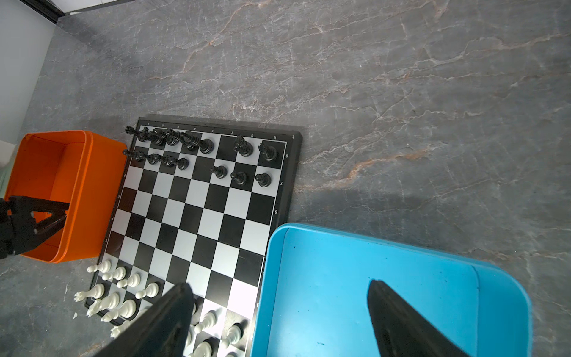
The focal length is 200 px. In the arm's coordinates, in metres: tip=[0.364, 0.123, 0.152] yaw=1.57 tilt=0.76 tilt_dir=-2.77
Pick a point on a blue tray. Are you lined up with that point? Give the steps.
Blue tray: pixel (324, 264)
Going straight down, the gripper lands at: (317, 254)
Gap right in the image ≈ 0.006 m
Gap up in the image ≈ -0.010 m
Image right, in the arm's axes = (cos(yaw), sin(yaw)) = (cos(1.57), sin(1.57)) = (0.001, 1.000)
Image up, in the arm's axes = (-sin(yaw), cos(yaw)) = (-1.000, 0.001)
Move = gap right × image right + gap up × image up = 0.006 × (0.001, 1.000) + (-0.010) × (-1.000, 0.001) = (0.010, 0.006) m
New position = tip + move = (0.364, 0.123) + (0.010, 0.006) = (0.374, 0.129) m
Distance to move = √(0.010² + 0.006²) = 0.012 m
Lined up (within 0.02 m)? 0.012 < 0.02, so yes
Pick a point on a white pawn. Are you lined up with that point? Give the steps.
White pawn: pixel (96, 293)
Going straight down, the gripper lands at: (317, 254)
Gap right in the image ≈ -0.311 m
Gap up in the image ≈ -0.057 m
Image right, in the arm's axes = (cos(yaw), sin(yaw)) = (cos(1.57), sin(1.57)) = (0.001, 1.000)
Image up, in the arm's axes = (-sin(yaw), cos(yaw)) = (-1.000, 0.001)
Move = gap right × image right + gap up × image up = -0.311 × (0.001, 1.000) + (-0.057) × (-1.000, 0.001) = (0.057, -0.311) m
New position = tip + move = (0.364, 0.123) + (0.057, -0.311) = (0.421, -0.188) m
Distance to move = √(0.057² + (-0.311)²) = 0.316 m
Lined up (within 0.02 m)? 0.316 ≥ 0.02, so no
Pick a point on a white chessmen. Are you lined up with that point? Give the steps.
White chessmen: pixel (125, 311)
Going straight down, the gripper lands at: (317, 254)
Gap right in the image ≈ -0.247 m
Gap up in the image ≈ -0.071 m
Image right, in the arm's axes = (cos(yaw), sin(yaw)) = (cos(1.57), sin(1.57)) = (0.001, 1.000)
Image up, in the arm's axes = (-sin(yaw), cos(yaw)) = (-1.000, 0.001)
Move = gap right × image right + gap up × image up = -0.247 × (0.001, 1.000) + (-0.071) × (-1.000, 0.001) = (0.071, -0.247) m
New position = tip + move = (0.364, 0.123) + (0.071, -0.247) = (0.435, -0.124) m
Distance to move = √(0.071² + (-0.247)²) = 0.257 m
Lined up (within 0.02 m)? 0.257 ≥ 0.02, so no
